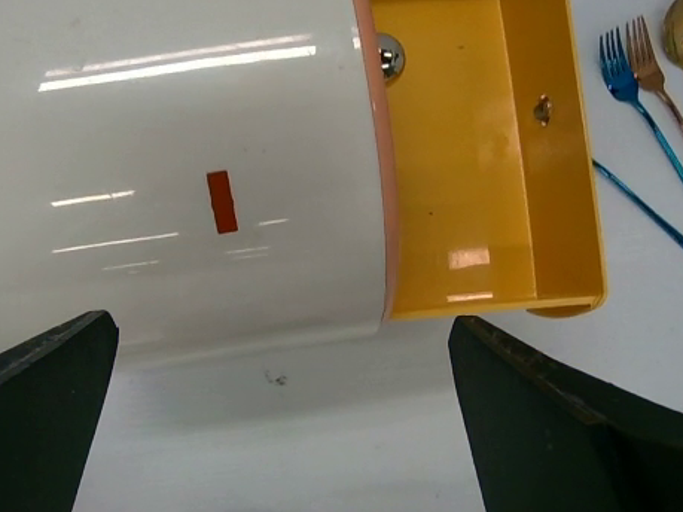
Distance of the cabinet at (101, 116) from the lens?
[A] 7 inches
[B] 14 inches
[A]
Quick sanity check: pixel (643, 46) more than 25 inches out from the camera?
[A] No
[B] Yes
[A]
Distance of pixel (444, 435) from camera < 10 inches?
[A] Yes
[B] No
[B]
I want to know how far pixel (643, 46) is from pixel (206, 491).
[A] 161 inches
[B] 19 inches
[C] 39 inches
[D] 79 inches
[B]
